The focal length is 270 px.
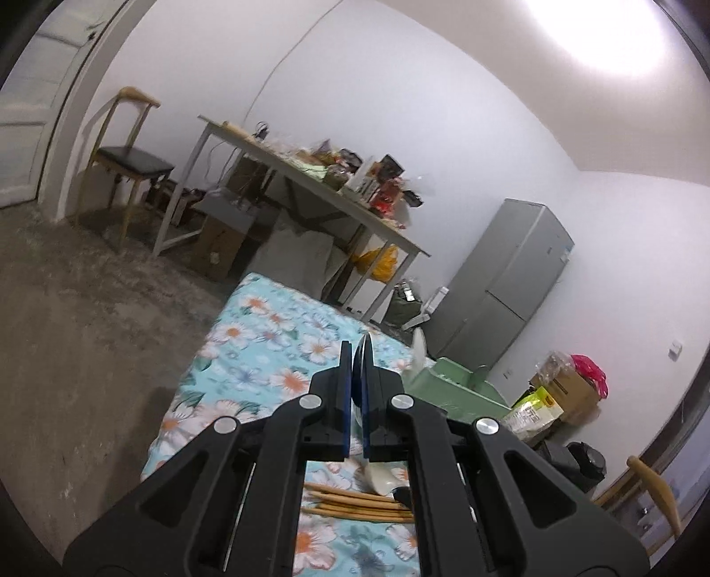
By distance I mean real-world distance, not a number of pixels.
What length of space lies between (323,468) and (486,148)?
2773 mm

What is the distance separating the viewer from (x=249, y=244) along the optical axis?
1.44 meters

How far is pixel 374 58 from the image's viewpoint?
189.2cm

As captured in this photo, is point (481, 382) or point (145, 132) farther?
point (145, 132)

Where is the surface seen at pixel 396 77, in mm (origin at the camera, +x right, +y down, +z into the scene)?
(360, -1877, 1963)

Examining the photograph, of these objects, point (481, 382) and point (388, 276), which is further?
point (388, 276)

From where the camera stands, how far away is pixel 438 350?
7.134 ft

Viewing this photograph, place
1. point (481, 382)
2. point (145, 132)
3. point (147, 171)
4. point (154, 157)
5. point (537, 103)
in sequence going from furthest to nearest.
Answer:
point (537, 103), point (145, 132), point (154, 157), point (147, 171), point (481, 382)

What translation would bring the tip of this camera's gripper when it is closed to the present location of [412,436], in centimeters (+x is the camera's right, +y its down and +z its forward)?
(1.5, 0.7, -6.6)

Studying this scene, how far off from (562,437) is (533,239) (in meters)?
1.55

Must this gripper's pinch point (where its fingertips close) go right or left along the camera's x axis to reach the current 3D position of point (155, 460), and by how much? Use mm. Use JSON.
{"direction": "left", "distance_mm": 168}

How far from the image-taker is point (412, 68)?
6.353ft

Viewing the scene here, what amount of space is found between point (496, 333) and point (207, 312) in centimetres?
217.1

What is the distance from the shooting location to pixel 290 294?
55.4 cm

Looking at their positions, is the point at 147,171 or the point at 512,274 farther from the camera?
the point at 512,274

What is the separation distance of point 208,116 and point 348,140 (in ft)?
3.94

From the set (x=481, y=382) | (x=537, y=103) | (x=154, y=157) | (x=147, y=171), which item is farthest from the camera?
(x=537, y=103)

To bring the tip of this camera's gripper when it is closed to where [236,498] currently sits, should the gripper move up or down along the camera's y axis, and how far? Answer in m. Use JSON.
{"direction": "down", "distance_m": 0.022}

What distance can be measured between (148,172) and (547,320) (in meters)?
2.96

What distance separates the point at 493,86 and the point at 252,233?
8.913 ft

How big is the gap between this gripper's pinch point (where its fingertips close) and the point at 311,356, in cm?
29.6

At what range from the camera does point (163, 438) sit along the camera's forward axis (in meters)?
0.17

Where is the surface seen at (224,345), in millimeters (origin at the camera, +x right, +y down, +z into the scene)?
(-175, 83, 327)

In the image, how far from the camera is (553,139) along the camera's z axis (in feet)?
7.11

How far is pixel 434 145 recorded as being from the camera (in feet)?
7.13

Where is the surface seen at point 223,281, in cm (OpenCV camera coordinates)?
(-70.7, -0.7, 132.8)

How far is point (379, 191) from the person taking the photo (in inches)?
61.57
